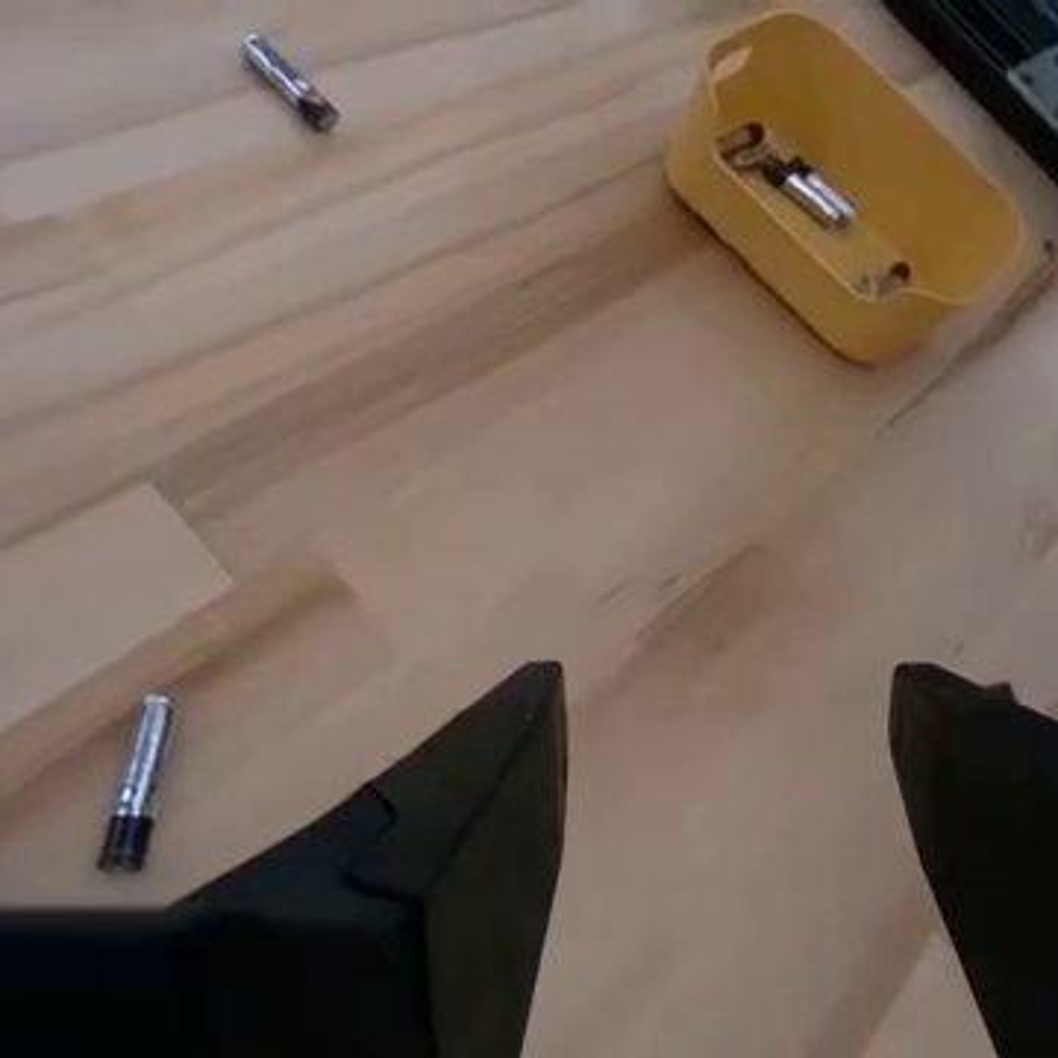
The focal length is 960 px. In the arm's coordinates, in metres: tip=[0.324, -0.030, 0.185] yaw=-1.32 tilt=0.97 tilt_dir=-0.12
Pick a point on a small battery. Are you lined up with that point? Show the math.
Small battery: at (127, 827)
Where the gripper would land, going straight down: (356, 919)
Offset right in the image ≈ -0.060 m
Offset up in the image ≈ 0.016 m
Image right, in the arm's axes = (cos(yaw), sin(yaw)) = (cos(-1.32), sin(-1.32)) = (0.248, -0.969)
Image up, in the arm's axes = (-sin(yaw), cos(yaw)) = (0.969, 0.248)
Move = offset right × image right + offset up × image up = -0.060 × (0.248, -0.969) + 0.016 × (0.969, 0.248) = (0.001, 0.062) m
Target = tip + move = (0.324, -0.030) + (0.001, 0.062) = (0.325, 0.032) m
Length of the move = √(0.001² + 0.062²) = 0.062 m
Lined up (within 0.02 m)? 0.062 ≥ 0.02, so no
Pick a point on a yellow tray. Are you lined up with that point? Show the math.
Yellow tray: at (789, 77)
Where the gripper would land, going straight down: (356, 919)
Offset right in the image ≈ 0.134 m
Offset up in the image ≈ 0.377 m
Image right, in the arm's axes = (cos(yaw), sin(yaw)) = (cos(-1.32), sin(-1.32)) = (0.248, -0.969)
Image up, in the arm's axes = (-sin(yaw), cos(yaw)) = (0.969, 0.248)
Move = offset right × image right + offset up × image up = 0.134 × (0.248, -0.969) + 0.377 × (0.969, 0.248) = (0.399, -0.036) m
Target = tip + move = (0.324, -0.030) + (0.399, -0.036) = (0.723, -0.066) m
Length of the move = √(0.399² + (-0.036)²) = 0.401 m
Lined up (within 0.02 m)? 0.401 ≥ 0.02, so no
